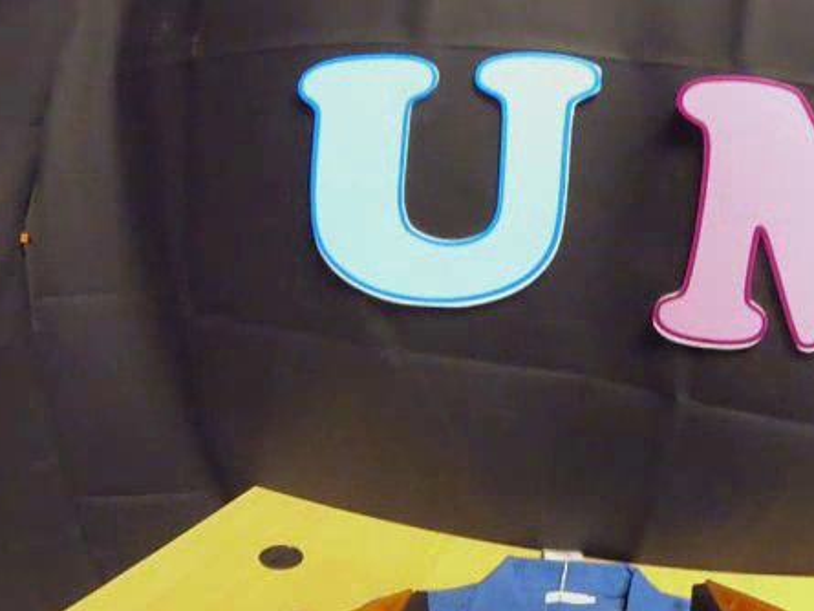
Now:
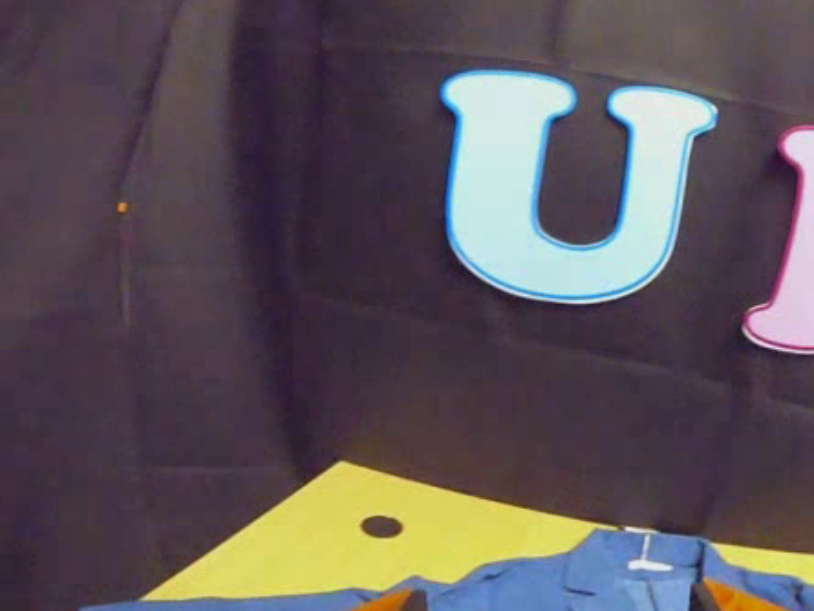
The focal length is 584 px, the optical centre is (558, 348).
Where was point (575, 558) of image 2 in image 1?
[481, 591]
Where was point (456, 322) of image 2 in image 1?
[343, 335]
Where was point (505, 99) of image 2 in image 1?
[361, 85]
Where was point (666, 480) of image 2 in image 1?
[589, 500]
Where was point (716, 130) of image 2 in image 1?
[603, 94]
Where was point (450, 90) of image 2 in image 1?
[307, 82]
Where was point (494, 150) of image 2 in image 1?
[354, 142]
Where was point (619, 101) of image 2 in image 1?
[488, 73]
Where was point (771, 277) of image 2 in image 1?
[681, 259]
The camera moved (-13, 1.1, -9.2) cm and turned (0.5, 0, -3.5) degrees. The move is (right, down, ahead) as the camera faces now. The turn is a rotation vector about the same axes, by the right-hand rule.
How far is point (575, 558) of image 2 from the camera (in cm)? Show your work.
In image 1: (481, 591)
Lens distortion: too large to triangulate
Estimated depth ≈ 73.4 cm
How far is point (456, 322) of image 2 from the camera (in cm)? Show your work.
In image 1: (343, 335)
Lens distortion: too large to triangulate
Estimated depth ≈ 77.2 cm
